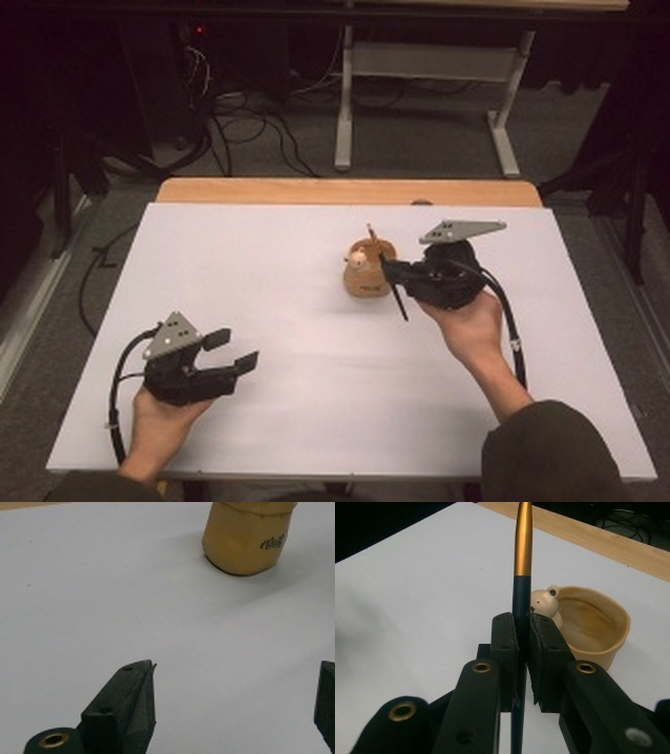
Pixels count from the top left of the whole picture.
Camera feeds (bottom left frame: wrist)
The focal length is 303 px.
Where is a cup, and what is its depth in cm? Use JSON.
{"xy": [246, 537], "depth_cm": 27.2}
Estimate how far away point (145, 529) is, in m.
0.340
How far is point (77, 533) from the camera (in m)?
0.314
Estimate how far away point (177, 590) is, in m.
0.272
